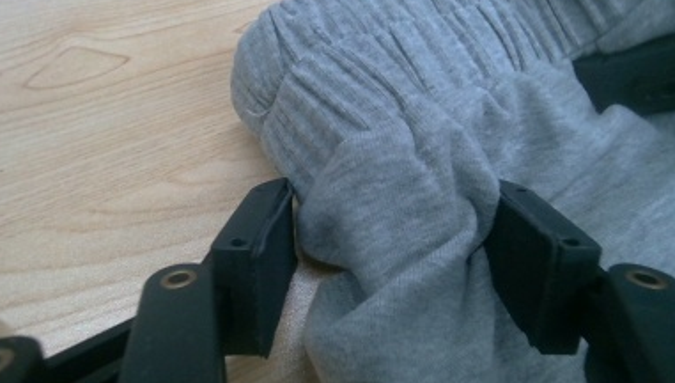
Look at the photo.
nearer of the grey cloth at 388,231 and the spot at 581,15	The grey cloth at 388,231.
the spot at 271,203 camera distance	3.3 inches.
the spot at 638,224 camera depth	3.5 inches.
true distance the grey cloth at 388,231 to the spot at 271,203	1.0 inches.
depth at the spot at 403,114	3.5 inches.
greater camera distance (the spot at 34,179, the spot at 119,43)	The spot at 119,43.
the spot at 364,268 z-depth	3.1 inches.
